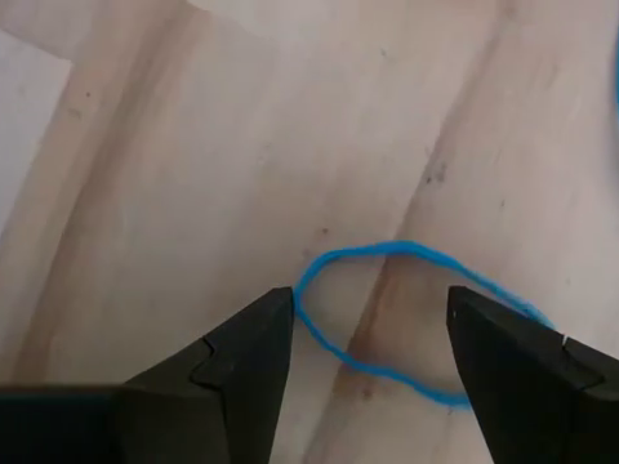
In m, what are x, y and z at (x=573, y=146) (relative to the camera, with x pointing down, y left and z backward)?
(-0.024, -0.073, -0.110)

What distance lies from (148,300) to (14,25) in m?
0.075

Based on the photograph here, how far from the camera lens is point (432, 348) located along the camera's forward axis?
0.110m

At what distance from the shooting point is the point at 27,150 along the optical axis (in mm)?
107

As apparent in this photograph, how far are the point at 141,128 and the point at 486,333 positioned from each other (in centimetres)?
9.4

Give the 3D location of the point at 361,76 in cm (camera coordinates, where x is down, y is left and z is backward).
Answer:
(-4.1, -1.4, -10.9)

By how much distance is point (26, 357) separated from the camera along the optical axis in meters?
0.108

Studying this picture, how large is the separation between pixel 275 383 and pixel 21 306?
0.226ft

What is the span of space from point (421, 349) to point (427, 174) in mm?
47

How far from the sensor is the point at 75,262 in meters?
0.108

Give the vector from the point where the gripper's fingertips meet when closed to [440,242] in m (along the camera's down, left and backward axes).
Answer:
(-0.017, -0.018, -0.001)

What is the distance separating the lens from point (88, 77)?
10.7 cm

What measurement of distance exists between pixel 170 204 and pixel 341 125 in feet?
0.158

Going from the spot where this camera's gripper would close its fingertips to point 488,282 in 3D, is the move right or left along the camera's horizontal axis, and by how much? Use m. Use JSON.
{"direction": "right", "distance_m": 0.032}

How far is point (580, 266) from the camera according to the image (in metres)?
0.111

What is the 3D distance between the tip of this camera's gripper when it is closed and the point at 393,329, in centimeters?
0.8

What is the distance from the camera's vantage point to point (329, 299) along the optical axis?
109 millimetres

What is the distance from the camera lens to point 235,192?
10.8 cm

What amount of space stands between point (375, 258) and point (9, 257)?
0.302 feet

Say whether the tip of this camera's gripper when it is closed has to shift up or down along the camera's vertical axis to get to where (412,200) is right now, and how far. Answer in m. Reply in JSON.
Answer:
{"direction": "up", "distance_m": 0.028}

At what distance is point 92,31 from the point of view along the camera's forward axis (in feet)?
0.351

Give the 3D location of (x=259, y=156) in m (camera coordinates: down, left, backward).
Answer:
(-0.019, 0.013, -0.108)
